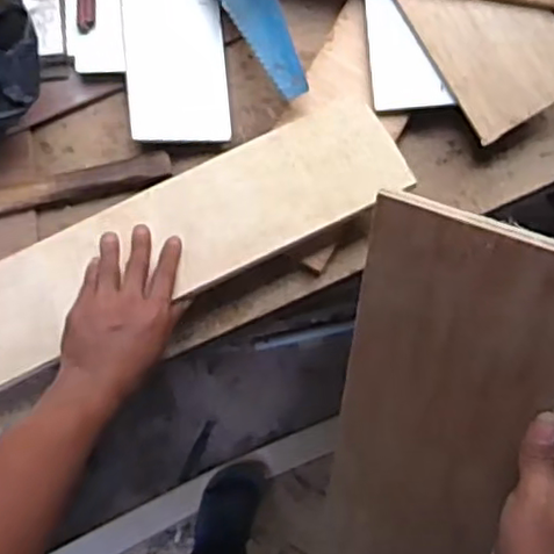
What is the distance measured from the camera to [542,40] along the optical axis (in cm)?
72.6

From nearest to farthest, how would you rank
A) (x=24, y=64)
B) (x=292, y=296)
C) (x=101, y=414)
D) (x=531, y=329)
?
(x=531, y=329) < (x=101, y=414) < (x=24, y=64) < (x=292, y=296)

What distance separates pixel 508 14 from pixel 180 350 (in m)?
0.470

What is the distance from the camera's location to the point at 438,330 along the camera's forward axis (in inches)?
19.90

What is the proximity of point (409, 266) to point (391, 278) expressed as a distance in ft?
0.058

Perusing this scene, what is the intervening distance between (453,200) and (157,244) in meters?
0.315

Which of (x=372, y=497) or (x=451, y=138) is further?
(x=451, y=138)

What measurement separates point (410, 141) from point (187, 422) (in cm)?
88.2

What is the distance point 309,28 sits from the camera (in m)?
0.774

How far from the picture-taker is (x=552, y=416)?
48.8 centimetres

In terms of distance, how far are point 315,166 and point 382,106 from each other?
0.101 metres

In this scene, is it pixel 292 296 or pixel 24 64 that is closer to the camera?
pixel 24 64

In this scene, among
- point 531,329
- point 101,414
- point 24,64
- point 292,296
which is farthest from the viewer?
point 292,296

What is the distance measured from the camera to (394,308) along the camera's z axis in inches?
20.17

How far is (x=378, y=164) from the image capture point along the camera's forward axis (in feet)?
2.332

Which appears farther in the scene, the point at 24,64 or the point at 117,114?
the point at 117,114

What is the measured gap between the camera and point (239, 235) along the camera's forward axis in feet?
2.296

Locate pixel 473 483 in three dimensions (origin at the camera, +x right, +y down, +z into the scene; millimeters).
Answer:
(153, 161, 572)

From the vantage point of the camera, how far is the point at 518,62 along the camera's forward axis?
730mm

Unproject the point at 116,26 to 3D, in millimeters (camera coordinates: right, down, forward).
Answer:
(-162, -254, 745)

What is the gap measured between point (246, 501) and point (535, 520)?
3.462 ft

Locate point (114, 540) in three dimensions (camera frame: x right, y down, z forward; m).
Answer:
(-0.323, 0.525, 1.458)

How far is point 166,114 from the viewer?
0.740m
